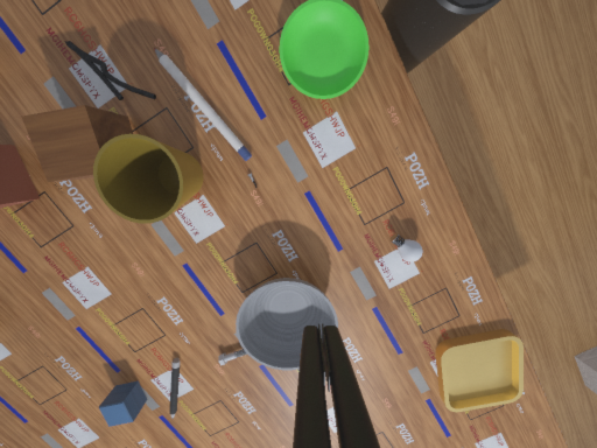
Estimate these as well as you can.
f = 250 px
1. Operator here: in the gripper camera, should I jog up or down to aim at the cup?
up
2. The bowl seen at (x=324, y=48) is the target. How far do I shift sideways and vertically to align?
right: 2cm and up: 19cm
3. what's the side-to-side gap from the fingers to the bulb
right: 11cm
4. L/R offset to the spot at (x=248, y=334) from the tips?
left: 7cm
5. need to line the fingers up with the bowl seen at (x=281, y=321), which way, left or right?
left
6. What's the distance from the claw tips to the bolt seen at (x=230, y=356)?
about 26cm
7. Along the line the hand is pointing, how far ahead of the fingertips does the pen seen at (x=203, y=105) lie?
about 17cm
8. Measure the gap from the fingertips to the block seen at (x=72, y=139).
about 26cm
